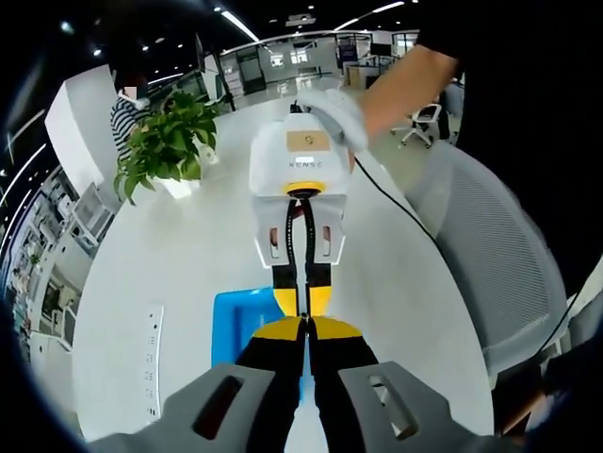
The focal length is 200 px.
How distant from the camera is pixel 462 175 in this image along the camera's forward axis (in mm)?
275

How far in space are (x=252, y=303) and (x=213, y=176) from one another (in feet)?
1.688

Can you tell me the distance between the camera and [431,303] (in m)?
0.255

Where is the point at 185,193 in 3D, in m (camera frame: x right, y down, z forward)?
(-0.411, -0.113, 0.585)

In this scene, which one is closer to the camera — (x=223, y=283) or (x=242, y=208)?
(x=223, y=283)

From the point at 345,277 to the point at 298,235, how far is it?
131 millimetres

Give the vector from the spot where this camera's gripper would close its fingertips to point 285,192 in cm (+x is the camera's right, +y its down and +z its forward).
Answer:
(-1.7, -8.1, 1.3)

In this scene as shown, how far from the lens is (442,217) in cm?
33.3

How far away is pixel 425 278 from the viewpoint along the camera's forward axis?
11.24 inches

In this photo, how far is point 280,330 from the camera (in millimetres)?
89

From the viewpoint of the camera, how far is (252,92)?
4962 mm

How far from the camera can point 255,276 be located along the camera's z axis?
1.141 feet

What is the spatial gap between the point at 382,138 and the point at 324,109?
261.7 centimetres

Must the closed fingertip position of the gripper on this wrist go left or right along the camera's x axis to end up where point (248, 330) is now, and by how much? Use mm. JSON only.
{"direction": "left", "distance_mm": 95}

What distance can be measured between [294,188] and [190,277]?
0.368 meters

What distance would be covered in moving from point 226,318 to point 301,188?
26.1 centimetres

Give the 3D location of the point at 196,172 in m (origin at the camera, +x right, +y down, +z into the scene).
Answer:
(-0.316, -0.159, 0.500)

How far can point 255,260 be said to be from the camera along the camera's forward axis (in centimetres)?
37.4

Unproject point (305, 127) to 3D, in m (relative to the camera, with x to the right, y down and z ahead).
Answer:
(0.000, -0.061, 0.111)

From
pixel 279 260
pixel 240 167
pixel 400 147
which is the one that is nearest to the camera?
pixel 279 260

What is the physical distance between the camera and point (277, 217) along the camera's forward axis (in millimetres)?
173

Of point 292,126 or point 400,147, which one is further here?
point 400,147

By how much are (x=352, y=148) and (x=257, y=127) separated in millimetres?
950

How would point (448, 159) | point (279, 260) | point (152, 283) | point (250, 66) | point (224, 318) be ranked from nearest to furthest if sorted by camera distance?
point (279, 260) → point (224, 318) → point (448, 159) → point (152, 283) → point (250, 66)

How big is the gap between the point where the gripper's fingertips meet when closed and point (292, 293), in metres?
0.058

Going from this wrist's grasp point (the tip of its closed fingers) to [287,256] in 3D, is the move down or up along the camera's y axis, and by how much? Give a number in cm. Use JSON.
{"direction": "up", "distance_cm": 3.3}
